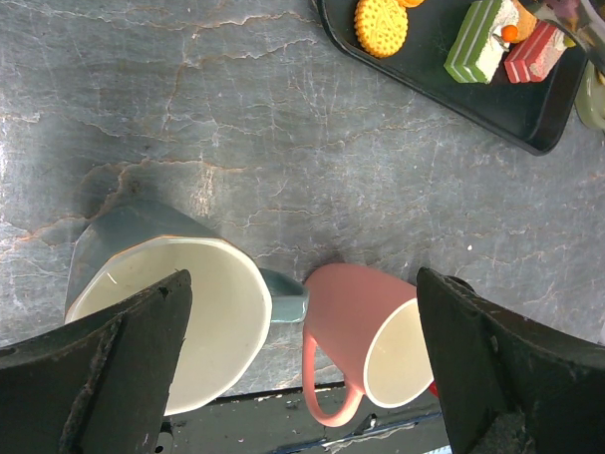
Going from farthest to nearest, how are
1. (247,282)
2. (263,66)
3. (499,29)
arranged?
(499,29) > (263,66) > (247,282)

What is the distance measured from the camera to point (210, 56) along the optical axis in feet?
0.81

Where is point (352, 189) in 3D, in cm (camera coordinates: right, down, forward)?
(4.2, -3.2, 33.1)

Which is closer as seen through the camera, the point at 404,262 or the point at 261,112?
the point at 261,112

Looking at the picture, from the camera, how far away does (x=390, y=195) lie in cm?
35.5

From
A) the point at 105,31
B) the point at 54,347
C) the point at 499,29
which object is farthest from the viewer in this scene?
the point at 499,29

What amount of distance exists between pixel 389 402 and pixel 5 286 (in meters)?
0.25

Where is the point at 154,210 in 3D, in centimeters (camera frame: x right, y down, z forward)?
(-8.5, -1.0, 22.5)

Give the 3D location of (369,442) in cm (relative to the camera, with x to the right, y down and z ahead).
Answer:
(7.3, 23.5, 42.1)

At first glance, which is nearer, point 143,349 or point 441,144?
point 143,349

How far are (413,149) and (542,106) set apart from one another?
0.20m

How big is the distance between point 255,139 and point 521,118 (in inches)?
12.58

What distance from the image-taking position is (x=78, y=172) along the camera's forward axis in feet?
0.74

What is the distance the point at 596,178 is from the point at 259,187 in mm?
529

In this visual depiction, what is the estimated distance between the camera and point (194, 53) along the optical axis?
24.3 centimetres

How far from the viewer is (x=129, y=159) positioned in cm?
23.9

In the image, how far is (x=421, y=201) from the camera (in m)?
0.38

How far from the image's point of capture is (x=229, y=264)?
0.585 feet

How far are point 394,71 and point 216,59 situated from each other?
0.454ft

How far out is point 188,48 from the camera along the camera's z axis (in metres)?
0.24

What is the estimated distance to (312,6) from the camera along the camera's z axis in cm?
27.4

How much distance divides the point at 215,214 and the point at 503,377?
8.83 inches

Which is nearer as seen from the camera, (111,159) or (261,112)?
(111,159)
